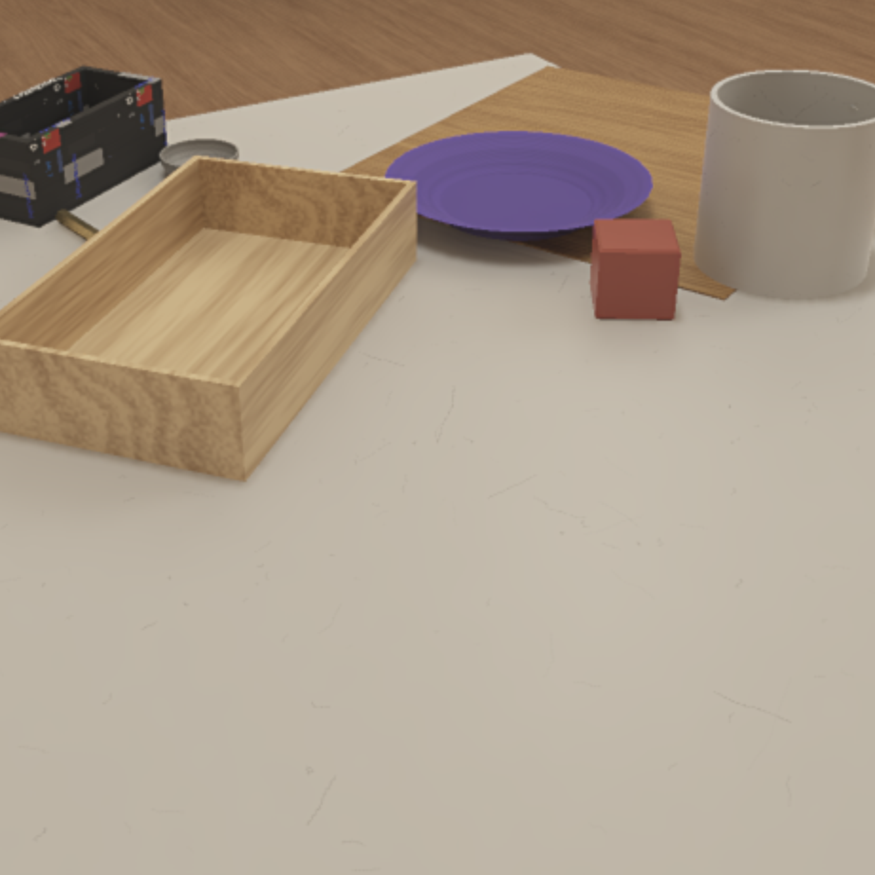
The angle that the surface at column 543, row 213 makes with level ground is 0 degrees.
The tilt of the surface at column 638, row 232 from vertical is 90 degrees.
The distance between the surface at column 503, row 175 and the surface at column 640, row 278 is 196 millimetres.
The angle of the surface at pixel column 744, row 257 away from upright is 0 degrees.
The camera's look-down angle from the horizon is 33 degrees.
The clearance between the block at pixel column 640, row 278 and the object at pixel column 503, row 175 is 29 millimetres.
